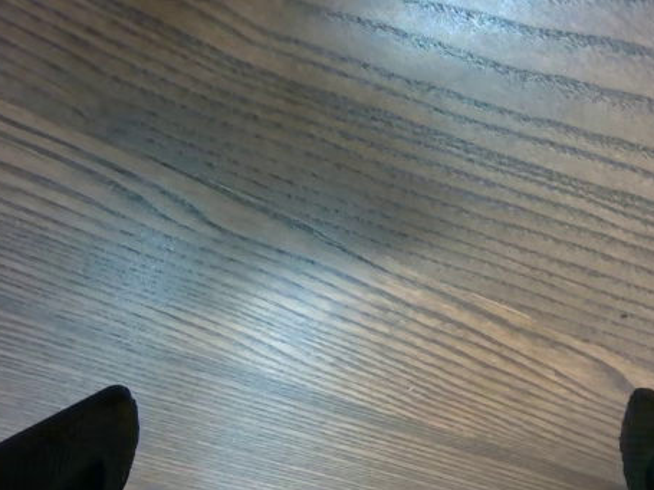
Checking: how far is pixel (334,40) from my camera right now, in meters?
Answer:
0.14 meters
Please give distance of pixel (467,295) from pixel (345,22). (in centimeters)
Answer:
11 centimeters
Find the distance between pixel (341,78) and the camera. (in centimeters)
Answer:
14 centimeters
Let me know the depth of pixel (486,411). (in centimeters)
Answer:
22 centimeters
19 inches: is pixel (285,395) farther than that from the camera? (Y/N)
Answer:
N
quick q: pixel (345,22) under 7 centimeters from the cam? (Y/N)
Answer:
N
